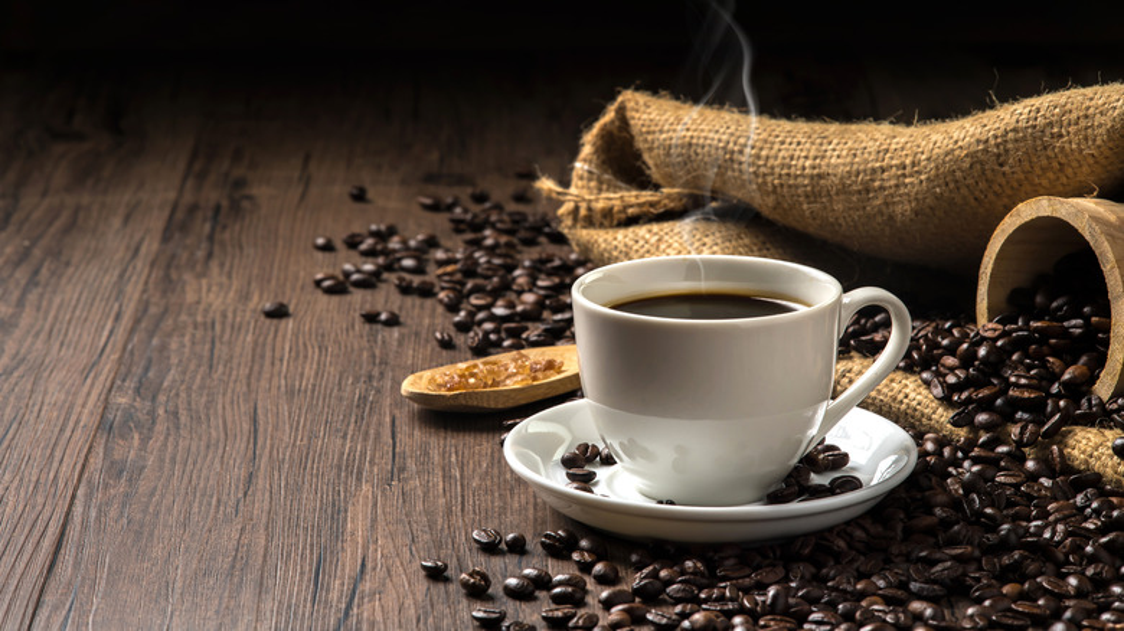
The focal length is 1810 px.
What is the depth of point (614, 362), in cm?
64.2
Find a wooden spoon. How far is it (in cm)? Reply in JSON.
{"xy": [497, 394], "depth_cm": 77.2}
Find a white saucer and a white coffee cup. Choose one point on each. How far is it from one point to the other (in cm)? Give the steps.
White saucer: pixel (702, 523), depth ≈ 62.7 cm
White coffee cup: pixel (719, 373), depth ≈ 62.8 cm
Offset in the image plane ≈ 5.2 cm
Depth offset = 62.8 − 62.7 = 0.1 cm
Straight-line distance = √(offset in the image plane² + depth offset²) = √(5.2² + 0.1²) = 5.2 cm
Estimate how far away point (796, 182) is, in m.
0.856
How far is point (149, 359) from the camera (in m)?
0.851
